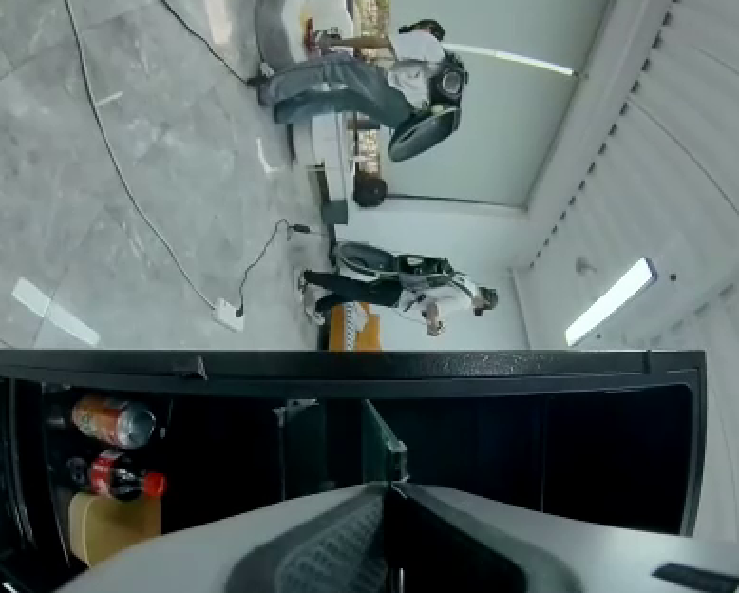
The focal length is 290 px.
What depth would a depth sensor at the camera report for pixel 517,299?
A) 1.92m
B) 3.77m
B)
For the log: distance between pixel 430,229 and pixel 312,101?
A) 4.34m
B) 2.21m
B)
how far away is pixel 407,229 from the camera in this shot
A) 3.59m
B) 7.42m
A)
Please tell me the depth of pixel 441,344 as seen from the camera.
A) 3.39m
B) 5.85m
A)
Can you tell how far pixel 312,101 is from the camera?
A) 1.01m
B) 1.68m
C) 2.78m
B)
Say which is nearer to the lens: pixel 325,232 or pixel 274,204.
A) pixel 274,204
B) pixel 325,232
A)
